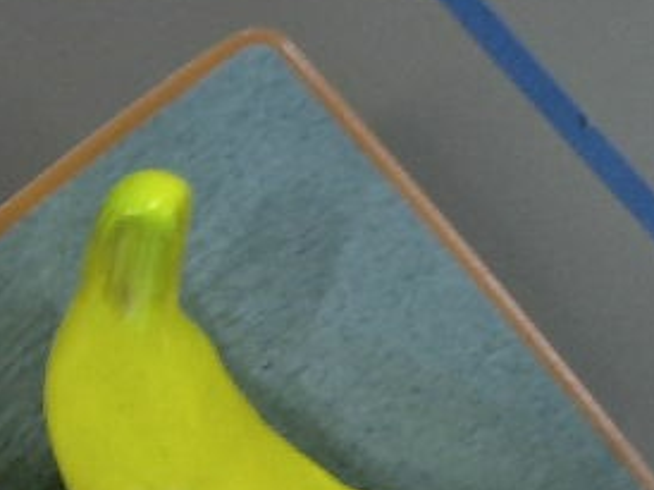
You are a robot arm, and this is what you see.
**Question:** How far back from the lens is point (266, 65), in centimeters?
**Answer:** 23.1 centimeters.

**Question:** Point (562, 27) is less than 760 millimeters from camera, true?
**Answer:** Yes.

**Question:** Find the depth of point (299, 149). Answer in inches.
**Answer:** 9.5 inches.

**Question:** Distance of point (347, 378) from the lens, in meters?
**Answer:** 0.262 meters.

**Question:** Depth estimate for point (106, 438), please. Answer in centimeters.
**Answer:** 21.7 centimeters.

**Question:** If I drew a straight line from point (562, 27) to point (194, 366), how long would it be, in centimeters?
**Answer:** 16.4 centimeters.

